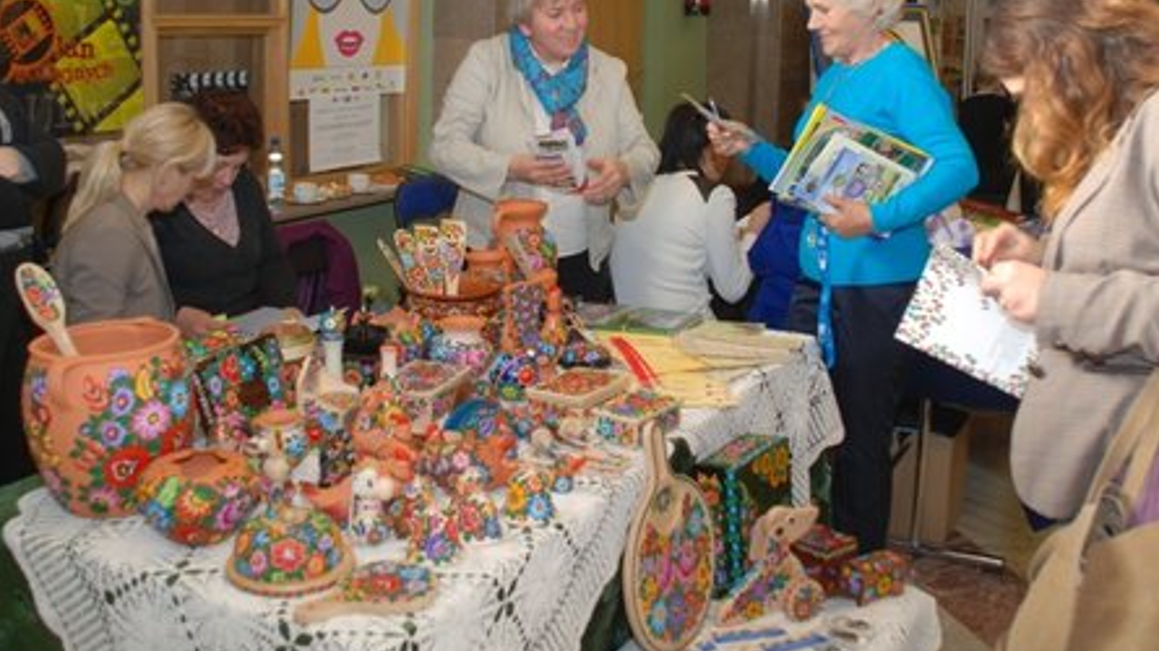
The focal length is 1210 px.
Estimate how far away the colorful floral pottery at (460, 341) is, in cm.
213.3
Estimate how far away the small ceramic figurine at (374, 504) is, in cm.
160.0
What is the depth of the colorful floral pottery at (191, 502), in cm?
155.8
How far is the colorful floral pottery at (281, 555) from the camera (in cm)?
147.8
